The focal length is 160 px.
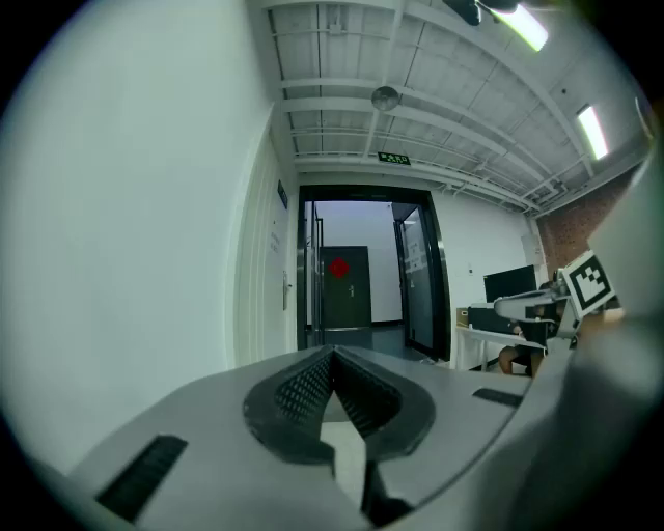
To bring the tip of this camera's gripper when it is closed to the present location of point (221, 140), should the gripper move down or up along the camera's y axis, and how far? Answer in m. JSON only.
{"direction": "up", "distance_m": 0.465}

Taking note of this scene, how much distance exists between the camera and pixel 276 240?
44.34 inches

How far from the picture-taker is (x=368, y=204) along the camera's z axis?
16.277 feet

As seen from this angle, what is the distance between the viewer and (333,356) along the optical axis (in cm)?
9.8

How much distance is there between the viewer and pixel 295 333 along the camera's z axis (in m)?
1.456

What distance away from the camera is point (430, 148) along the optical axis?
1.459 meters

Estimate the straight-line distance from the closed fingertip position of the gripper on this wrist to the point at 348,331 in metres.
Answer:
4.513

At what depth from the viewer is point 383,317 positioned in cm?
433.3

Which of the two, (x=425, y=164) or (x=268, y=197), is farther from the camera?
(x=425, y=164)

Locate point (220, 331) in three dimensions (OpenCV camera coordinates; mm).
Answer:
(-347, 205, 415)

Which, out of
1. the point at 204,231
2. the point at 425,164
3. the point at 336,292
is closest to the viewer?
the point at 204,231

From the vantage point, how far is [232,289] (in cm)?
47.6

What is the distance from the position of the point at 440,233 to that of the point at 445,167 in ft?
3.091

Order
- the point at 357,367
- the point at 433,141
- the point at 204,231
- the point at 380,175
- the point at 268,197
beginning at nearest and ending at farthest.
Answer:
the point at 357,367 < the point at 204,231 < the point at 268,197 < the point at 433,141 < the point at 380,175

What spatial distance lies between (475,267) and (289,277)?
98.10 inches

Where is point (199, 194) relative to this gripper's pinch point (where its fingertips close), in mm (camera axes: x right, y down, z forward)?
(-355, -246, 213)

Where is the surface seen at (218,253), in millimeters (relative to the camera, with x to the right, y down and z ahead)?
(-354, -41, 434)

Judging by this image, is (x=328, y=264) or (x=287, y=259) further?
(x=328, y=264)

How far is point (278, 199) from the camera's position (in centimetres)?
115.4

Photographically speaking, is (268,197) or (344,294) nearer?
(268,197)

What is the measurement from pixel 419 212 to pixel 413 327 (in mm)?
1810

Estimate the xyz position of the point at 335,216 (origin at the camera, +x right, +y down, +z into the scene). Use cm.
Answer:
(17.3, -160.1, 481.7)

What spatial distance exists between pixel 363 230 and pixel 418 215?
9.093 ft

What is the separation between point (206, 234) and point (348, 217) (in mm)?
4795

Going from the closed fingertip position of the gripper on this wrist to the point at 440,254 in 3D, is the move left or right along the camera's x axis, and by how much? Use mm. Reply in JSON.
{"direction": "right", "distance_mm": 1439}

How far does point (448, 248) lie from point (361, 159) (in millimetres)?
1597

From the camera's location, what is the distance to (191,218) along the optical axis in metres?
0.305
